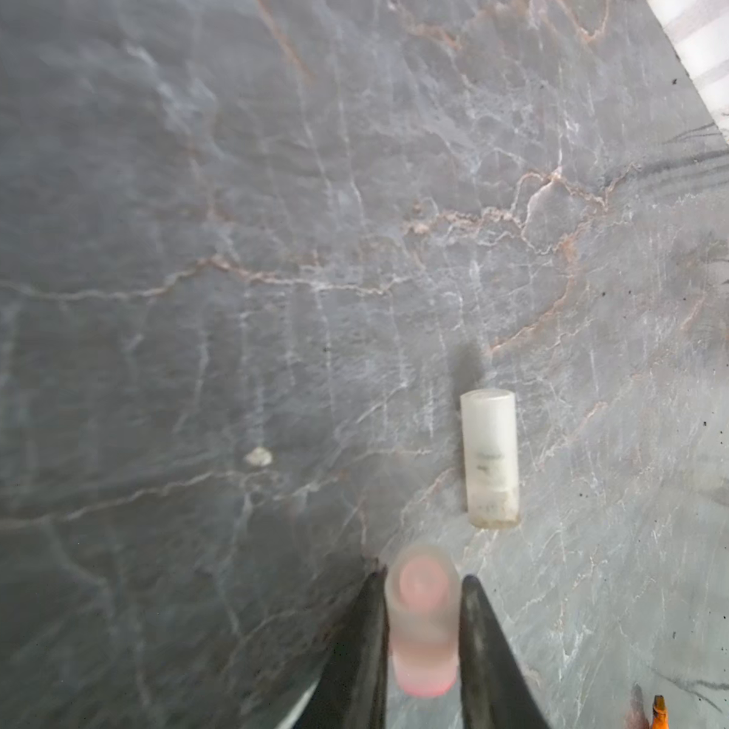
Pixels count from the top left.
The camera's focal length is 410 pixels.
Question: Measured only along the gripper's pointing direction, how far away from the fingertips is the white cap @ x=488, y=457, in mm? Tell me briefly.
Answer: About 27 mm.

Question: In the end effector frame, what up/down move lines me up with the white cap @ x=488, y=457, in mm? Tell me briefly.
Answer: Just 15 mm up.

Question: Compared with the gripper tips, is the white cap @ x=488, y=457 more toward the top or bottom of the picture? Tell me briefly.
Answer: The white cap @ x=488, y=457 is closer to the top edge than the gripper tips.

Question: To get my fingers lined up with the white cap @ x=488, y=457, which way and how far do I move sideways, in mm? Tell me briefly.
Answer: 19 mm to the right to line up with the white cap @ x=488, y=457.

